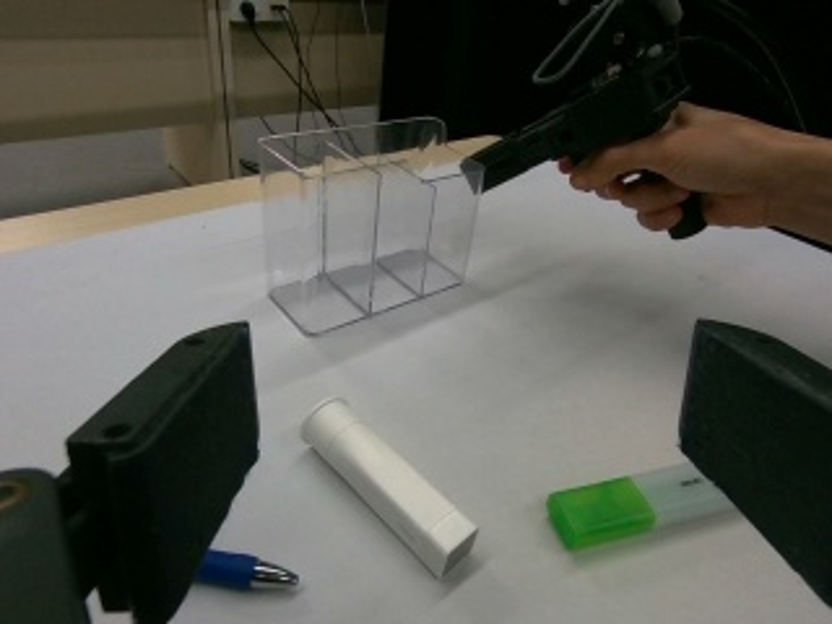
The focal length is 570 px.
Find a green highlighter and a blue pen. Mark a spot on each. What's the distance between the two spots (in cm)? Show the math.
Green highlighter: at (612, 510), depth ≈ 23.7 cm
Blue pen: at (232, 570), depth ≈ 20.4 cm
Difference across the image ≈ 14.9 cm
Depth difference = 23.7 − 20.4 = 3.3 cm
Total distance = √(difference across the image² + depth difference²) = √(14.9² + 3.3²) = 15.3 cm
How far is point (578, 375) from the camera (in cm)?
33.3
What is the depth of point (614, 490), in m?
0.247
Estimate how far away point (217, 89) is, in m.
1.595
